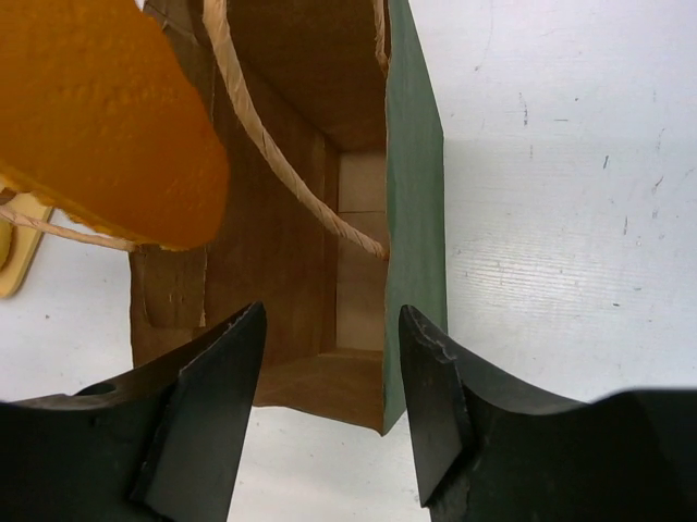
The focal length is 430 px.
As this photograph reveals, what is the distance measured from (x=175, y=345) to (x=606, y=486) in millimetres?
206

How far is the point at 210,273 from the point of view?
0.238 meters

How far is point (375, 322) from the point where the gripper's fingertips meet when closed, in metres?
0.280

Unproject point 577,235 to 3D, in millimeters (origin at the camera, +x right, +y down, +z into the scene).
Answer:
(204, -29, 378)

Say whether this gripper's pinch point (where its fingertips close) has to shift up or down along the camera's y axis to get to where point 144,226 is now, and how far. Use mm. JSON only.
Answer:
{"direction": "up", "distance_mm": 32}

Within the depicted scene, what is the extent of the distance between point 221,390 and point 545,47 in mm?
442

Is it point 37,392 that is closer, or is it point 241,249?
point 241,249

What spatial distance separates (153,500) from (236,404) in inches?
1.69

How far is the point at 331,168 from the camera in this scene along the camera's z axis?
429mm

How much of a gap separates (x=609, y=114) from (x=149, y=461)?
44.5cm

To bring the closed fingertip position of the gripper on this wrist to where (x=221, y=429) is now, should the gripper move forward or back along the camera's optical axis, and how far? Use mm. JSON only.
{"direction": "back", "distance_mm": 49}

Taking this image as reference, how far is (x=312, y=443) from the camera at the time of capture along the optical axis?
0.434 meters

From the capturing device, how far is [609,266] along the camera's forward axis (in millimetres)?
369

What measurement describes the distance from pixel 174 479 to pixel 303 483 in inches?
15.87

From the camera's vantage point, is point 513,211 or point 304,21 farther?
point 513,211

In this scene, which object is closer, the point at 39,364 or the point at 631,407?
the point at 631,407

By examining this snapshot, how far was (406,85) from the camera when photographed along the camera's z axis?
0.202 metres

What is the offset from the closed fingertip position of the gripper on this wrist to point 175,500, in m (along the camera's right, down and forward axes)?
(-0.025, 0.026, -0.072)

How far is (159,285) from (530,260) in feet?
1.040

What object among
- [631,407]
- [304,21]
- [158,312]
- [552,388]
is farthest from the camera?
[552,388]

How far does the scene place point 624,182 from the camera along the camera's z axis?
371mm

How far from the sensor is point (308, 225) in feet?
1.231

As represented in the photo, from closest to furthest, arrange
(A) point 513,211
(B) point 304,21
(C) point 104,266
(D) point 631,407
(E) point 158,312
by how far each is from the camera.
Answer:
(D) point 631,407
(E) point 158,312
(B) point 304,21
(A) point 513,211
(C) point 104,266

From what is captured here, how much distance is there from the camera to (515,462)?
0.053 meters

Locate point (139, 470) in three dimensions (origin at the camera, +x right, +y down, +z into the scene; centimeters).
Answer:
(-3.1, 3.0, 6.3)

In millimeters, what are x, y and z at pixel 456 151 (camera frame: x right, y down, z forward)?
(106, -114, 418)

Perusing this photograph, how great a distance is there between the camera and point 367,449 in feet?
1.366
